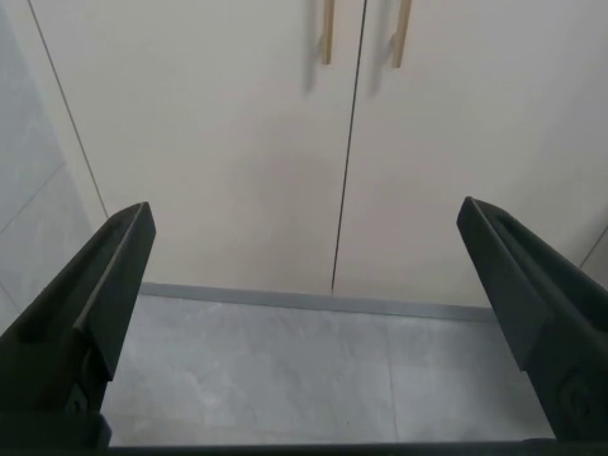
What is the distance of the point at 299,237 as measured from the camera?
0.70 meters

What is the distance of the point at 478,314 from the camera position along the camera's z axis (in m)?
0.88

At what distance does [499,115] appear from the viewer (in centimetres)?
54.8

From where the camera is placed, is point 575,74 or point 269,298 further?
point 269,298

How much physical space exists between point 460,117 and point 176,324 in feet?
2.14

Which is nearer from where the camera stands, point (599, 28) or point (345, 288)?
point (599, 28)

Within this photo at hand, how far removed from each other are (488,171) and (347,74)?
0.25 m

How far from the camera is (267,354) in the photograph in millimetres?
812

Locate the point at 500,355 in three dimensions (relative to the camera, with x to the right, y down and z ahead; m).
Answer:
(0.394, 0.256, 0.844)

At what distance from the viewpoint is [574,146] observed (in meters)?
0.57

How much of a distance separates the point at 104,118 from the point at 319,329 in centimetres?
56.8

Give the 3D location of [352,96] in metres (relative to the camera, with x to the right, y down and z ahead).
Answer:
(0.062, -0.169, 0.537)

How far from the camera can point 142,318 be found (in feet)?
2.78

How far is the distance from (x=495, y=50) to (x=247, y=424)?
26.66 inches

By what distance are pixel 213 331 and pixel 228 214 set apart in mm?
296

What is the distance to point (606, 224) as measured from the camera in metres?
0.66

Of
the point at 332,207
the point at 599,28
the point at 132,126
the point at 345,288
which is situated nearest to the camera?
the point at 599,28

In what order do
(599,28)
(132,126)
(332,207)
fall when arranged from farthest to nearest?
1. (332,207)
2. (132,126)
3. (599,28)

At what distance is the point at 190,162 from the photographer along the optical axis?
0.60m

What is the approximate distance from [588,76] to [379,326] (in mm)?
565

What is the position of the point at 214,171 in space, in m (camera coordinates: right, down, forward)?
(-0.135, -0.085, 0.615)

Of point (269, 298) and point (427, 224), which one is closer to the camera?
point (427, 224)

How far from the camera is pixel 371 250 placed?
0.72 meters
